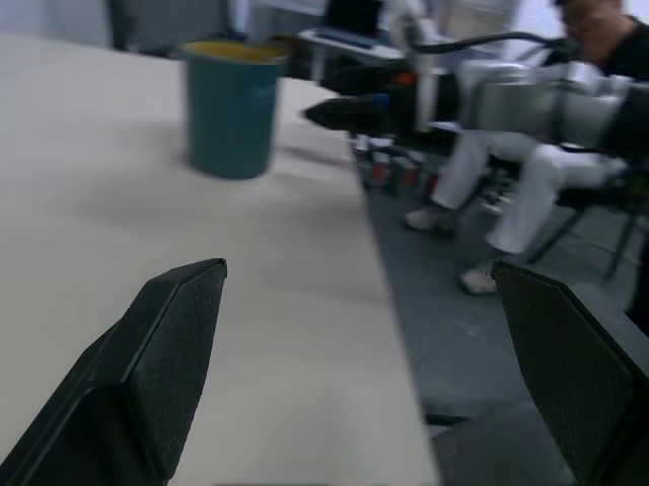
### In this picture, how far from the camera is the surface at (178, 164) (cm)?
Somewhere near 34.6 centimetres.

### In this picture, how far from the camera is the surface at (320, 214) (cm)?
Somewhere near 31.6 centimetres.

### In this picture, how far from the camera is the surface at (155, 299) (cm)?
Somewhere near 7.2 centimetres.

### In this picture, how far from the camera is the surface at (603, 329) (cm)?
Somewhere near 6.6 centimetres.

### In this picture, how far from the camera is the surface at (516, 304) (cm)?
Somewhere near 9.1 centimetres.

